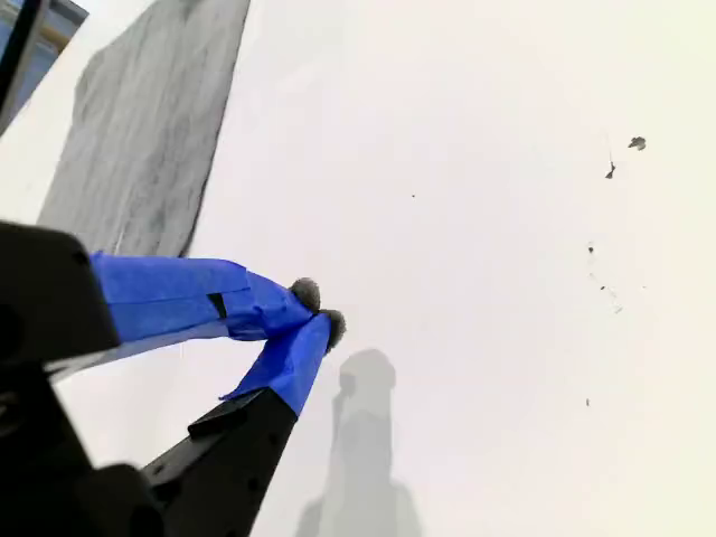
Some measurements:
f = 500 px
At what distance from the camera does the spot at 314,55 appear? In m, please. 0.233 meters
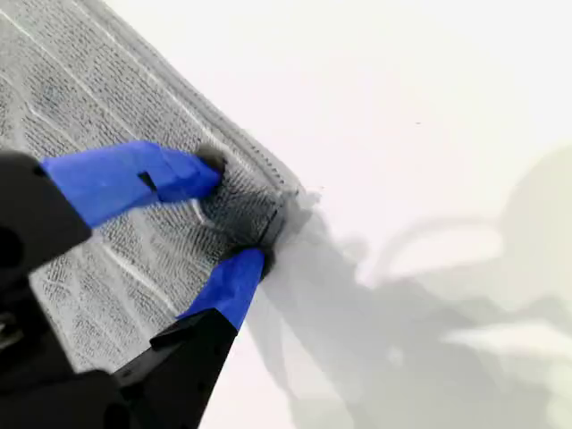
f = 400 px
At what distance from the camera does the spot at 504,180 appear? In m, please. 0.109 meters
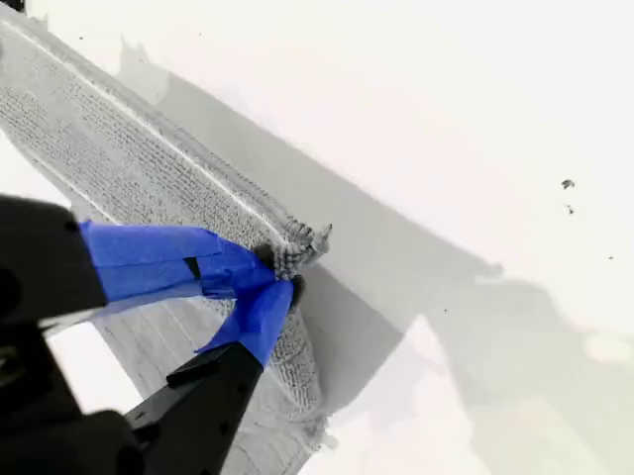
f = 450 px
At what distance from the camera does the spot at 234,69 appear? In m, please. 0.246 meters
